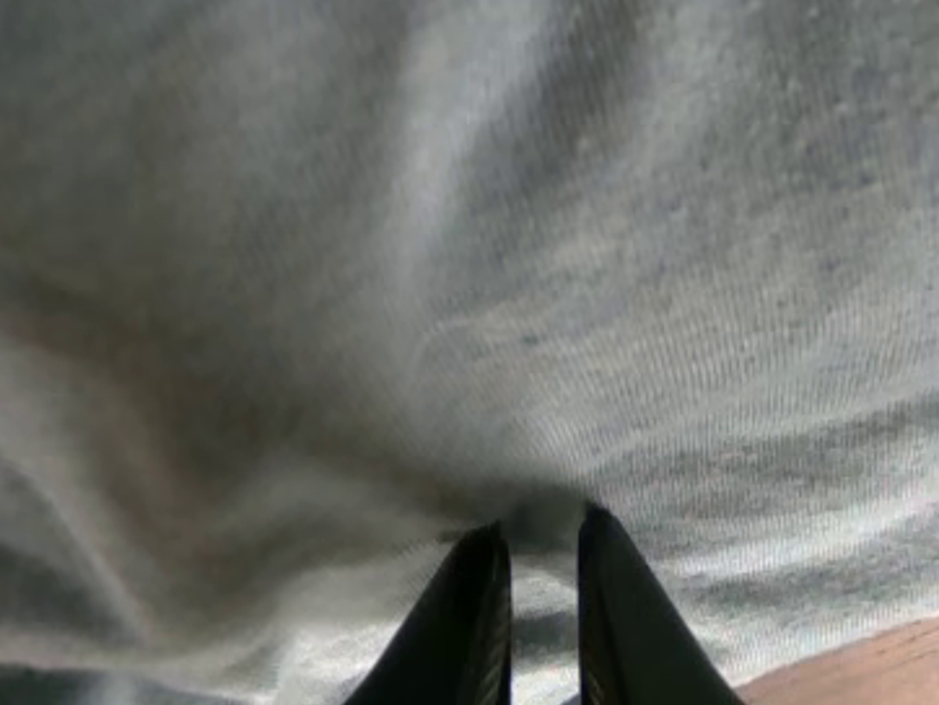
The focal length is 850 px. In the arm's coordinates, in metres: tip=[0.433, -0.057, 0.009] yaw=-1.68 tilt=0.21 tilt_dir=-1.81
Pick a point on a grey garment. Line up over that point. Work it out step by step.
Grey garment: pixel (880, 66)
Where the gripper would land: (538, 535)
Offset right in the image ~ 0.022 m
Offset up in the image ~ 0.059 m
Image right, in the arm's axes = (cos(yaw), sin(yaw)) = (cos(-1.68), sin(-1.68)) = (-0.109, -0.994)
Image up, in the arm's axes = (-sin(yaw), cos(yaw)) = (0.994, -0.109)
Move = offset right * image right + offset up * image up = 0.022 * (-0.109, -0.994) + 0.059 * (0.994, -0.109) = (0.056, -0.028) m
Goal = tip + move = (0.433, -0.057) + (0.056, -0.028) = (0.489, -0.085) m
Length of the move = sqrt(0.056**2 + (-0.028)**2) = 0.063 m
Lined up before moving (within 0.02 m)? 0.063 >= 0.02, so no
